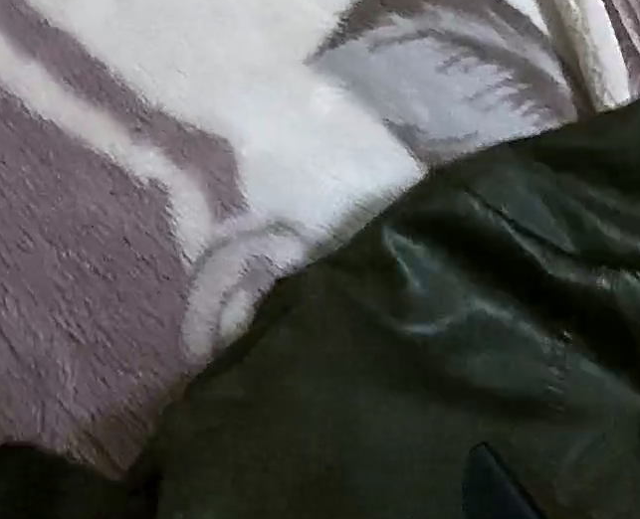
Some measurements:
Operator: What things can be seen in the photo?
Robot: A dark, shiny leather-like item and a patterned plush blanket.
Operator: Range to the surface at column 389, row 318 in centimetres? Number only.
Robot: 20.9
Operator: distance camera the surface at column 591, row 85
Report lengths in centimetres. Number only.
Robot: 29.7
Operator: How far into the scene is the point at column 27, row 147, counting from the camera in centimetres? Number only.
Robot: 17.9
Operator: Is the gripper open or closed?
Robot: Can't tell; too little of it is clearly visible.
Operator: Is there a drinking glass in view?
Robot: No, there isn't.
